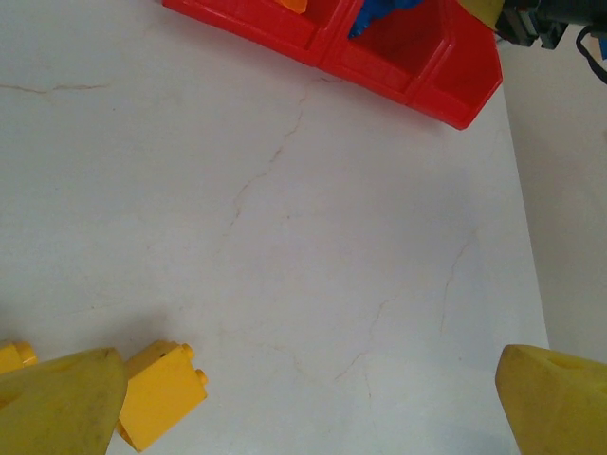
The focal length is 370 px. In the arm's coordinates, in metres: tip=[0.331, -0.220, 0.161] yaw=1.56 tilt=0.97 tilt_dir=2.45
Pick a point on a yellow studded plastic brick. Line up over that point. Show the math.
Yellow studded plastic brick: at (165, 389)
Going straight down, the gripper lands at: (128, 343)
Gap right in the picture ~ 0.009 m
Gap up in the picture ~ -0.021 m
Picture right, in the arm's axes = (cos(yaw), sin(yaw)) = (cos(1.56), sin(1.56)) = (0.011, 1.000)
Picture up, in the arm's axes = (-sin(yaw), cos(yaw)) = (-1.000, 0.011)
Move = gap right * picture right + gap up * picture up = 0.009 * (0.011, 1.000) + (-0.021) * (-1.000, 0.011) = (0.021, 0.009) m
Target = tip + move = (0.331, -0.220) + (0.021, 0.009) = (0.352, -0.211) m
Distance to move = sqrt(0.021**2 + 0.009**2) = 0.023 m
Lined up already (within 0.02 m)? 0.023 >= 0.02, so no
